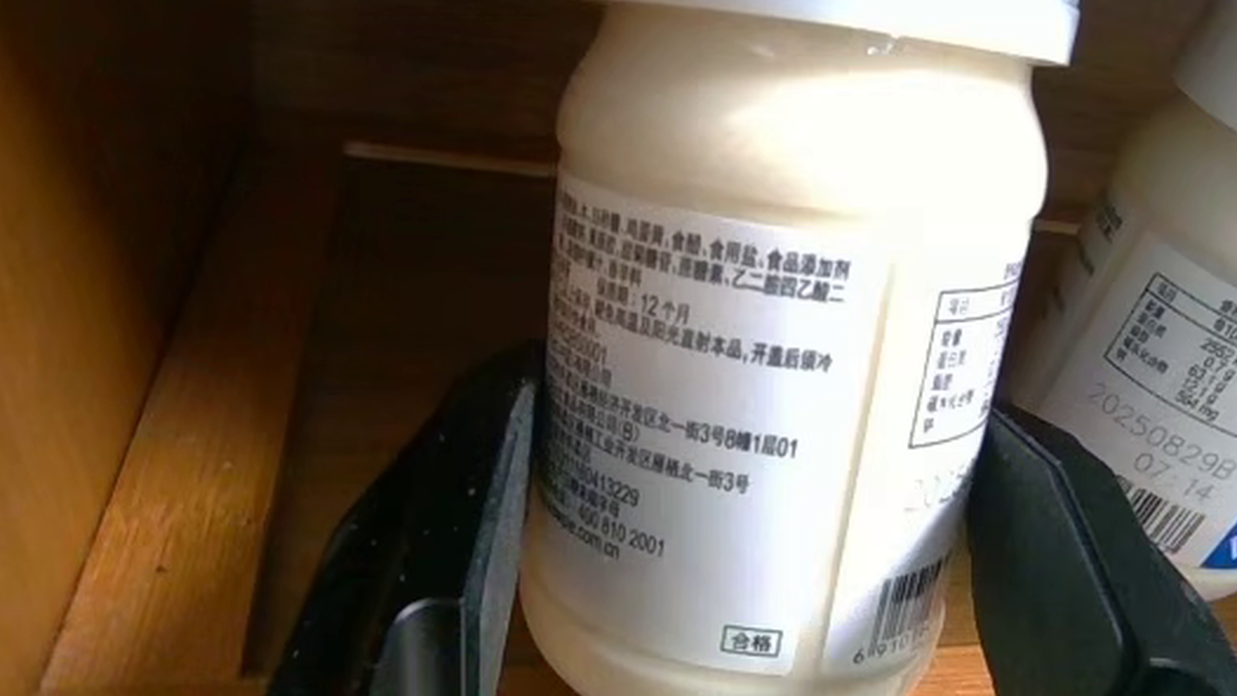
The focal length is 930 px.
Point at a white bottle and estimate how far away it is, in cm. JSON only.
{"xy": [800, 184], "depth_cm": 7.5}
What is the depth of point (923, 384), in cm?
8.3
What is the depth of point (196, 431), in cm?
13.7
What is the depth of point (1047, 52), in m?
0.08
